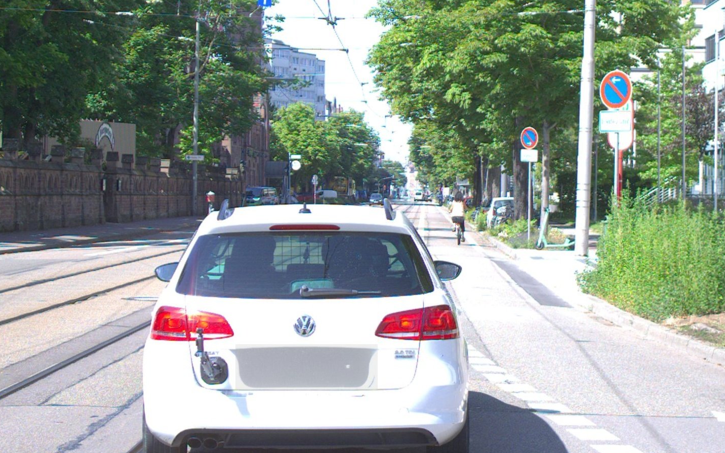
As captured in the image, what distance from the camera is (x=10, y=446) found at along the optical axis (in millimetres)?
10251

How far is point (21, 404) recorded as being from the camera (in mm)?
12318

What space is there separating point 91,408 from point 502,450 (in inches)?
132

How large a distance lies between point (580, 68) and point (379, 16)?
46.9ft

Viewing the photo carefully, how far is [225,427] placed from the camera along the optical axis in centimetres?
806

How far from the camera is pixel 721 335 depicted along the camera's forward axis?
59.2 feet

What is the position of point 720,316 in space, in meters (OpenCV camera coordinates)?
(4.18, 1.04, 20.35)

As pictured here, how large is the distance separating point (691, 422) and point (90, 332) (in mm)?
8233

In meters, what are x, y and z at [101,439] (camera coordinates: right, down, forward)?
(-1.60, 1.30, 10.62)

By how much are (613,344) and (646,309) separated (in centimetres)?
308

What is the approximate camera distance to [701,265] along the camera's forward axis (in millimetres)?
21801

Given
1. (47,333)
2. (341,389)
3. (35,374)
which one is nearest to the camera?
(341,389)

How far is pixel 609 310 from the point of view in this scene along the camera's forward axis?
24016 mm

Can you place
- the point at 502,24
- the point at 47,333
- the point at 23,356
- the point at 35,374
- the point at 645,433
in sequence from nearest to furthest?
the point at 645,433 → the point at 35,374 → the point at 23,356 → the point at 47,333 → the point at 502,24

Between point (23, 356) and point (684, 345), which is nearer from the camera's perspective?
point (23, 356)

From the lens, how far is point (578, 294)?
28701mm

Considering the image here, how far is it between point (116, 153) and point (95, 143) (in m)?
0.92

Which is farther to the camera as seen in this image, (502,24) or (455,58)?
(455,58)

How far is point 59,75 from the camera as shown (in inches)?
2612

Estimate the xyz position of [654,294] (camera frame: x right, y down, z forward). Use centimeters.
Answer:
(375, 86, 2230)

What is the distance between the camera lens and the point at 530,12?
4895 centimetres

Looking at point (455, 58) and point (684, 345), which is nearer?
point (684, 345)

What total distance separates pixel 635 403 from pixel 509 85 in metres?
39.7
